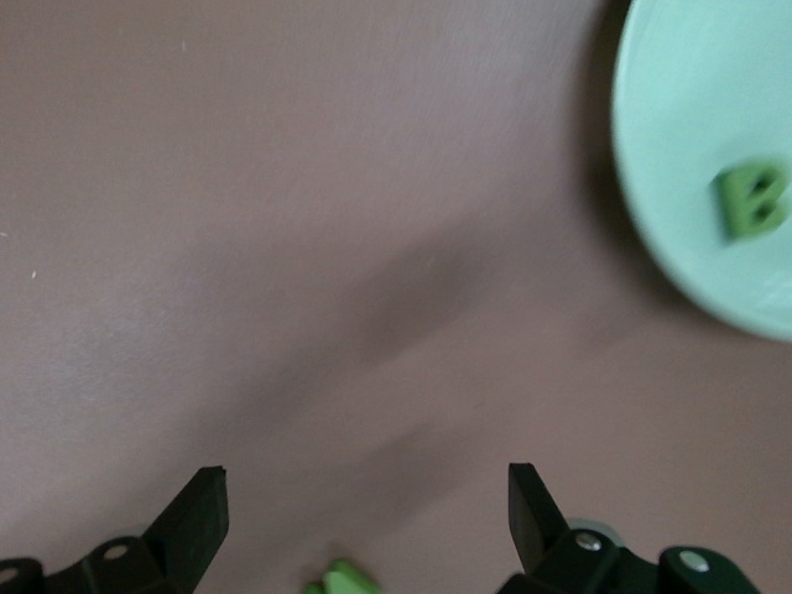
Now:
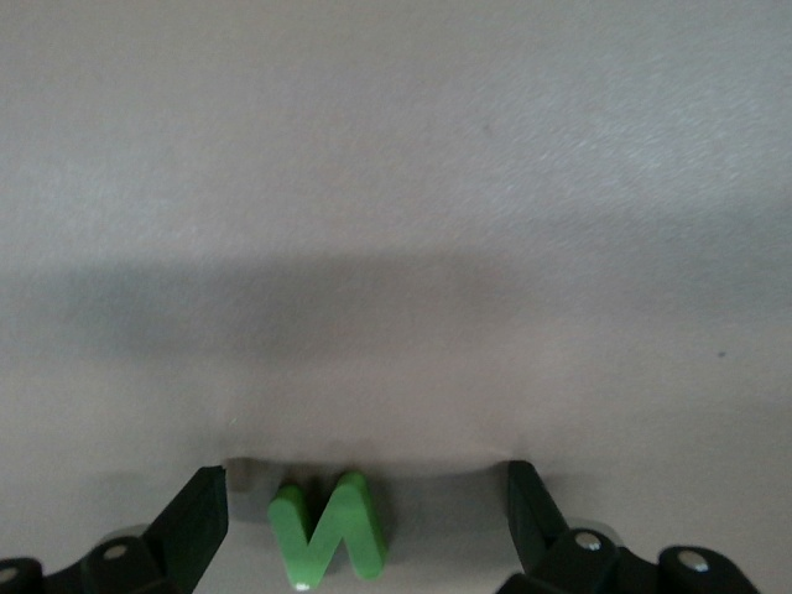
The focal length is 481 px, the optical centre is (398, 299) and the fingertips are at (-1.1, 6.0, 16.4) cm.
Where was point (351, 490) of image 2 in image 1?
[341, 577]
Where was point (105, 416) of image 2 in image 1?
out of view
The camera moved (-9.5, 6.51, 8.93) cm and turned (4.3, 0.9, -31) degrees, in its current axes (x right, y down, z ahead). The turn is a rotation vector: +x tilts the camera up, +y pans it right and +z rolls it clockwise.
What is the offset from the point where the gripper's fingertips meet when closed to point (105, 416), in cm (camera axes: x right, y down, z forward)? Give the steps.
Match in image 1: out of view, so can't triangulate
Depth ~ 15.2 cm
Right of the camera ~ -9.4 cm
Down from the camera ~ 3.8 cm
Offset = (right, down, depth) - fingertips = (-9.4, 3.8, 15.2) - (-1.1, 6.0, 16.4) = (-8.3, -2.2, -1.2) cm
Between the fingers? no
